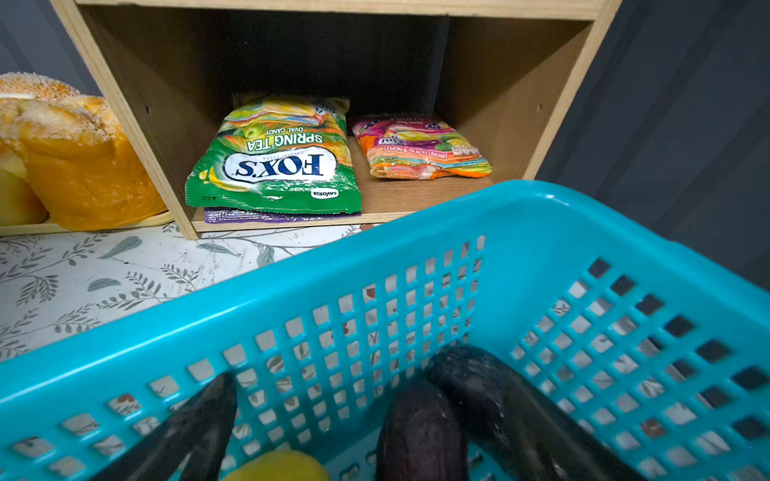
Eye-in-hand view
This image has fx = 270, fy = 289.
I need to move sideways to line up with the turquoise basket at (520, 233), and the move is 78 millimetres to the right.
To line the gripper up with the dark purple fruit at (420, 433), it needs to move 21 millimetres to the right.
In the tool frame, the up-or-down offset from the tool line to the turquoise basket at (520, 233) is 26 millimetres up.
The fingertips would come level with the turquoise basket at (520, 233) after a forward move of 61 millimetres.
